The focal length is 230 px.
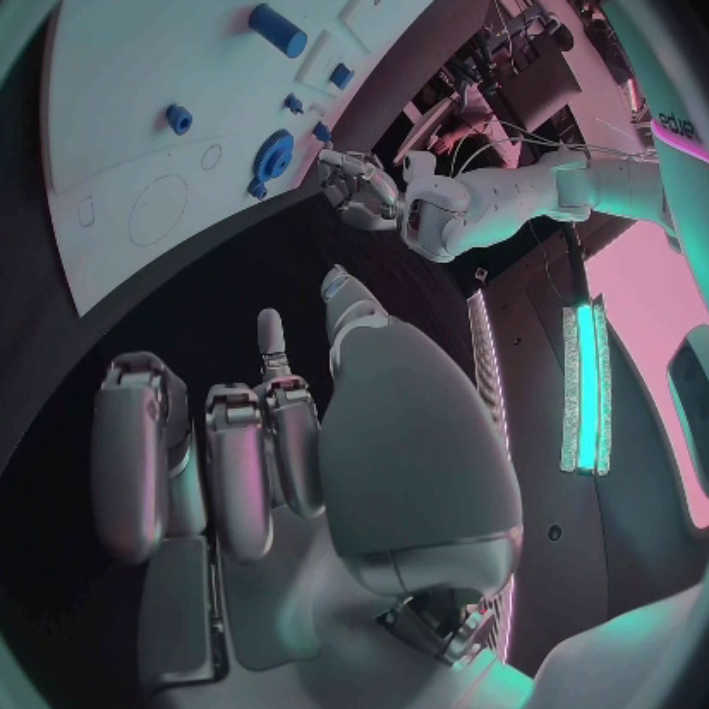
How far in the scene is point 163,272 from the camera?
22.1 centimetres

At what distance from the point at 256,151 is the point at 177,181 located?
10.6 cm

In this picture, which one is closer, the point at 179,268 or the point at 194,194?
the point at 194,194

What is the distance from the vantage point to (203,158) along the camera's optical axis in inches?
5.88

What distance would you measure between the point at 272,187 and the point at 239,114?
0.560ft

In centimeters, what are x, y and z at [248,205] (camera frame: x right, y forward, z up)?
(-15.0, 28.4, 17.4)

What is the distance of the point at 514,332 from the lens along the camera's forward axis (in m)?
1.839

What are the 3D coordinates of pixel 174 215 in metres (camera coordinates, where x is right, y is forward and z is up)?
(-0.170, 0.164, 0.110)

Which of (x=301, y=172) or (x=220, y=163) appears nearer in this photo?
(x=220, y=163)

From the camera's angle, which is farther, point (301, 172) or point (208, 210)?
point (301, 172)

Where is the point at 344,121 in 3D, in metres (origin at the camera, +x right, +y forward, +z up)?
(-0.012, 0.350, 0.350)

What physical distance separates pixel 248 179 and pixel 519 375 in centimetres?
195.2

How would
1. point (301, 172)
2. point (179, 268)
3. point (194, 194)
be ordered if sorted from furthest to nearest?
1. point (301, 172)
2. point (179, 268)
3. point (194, 194)

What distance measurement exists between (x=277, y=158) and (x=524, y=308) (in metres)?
2.381

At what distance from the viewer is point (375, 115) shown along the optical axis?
1.440 ft

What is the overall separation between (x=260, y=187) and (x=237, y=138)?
0.281 feet

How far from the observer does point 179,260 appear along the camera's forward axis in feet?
0.786

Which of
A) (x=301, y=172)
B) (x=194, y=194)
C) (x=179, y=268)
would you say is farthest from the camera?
(x=301, y=172)

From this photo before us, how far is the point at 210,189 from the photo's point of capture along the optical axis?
0.618ft

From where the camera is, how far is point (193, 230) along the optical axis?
209 mm

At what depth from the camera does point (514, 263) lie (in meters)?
2.374

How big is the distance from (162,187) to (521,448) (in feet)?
5.708

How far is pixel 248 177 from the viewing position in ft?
0.773
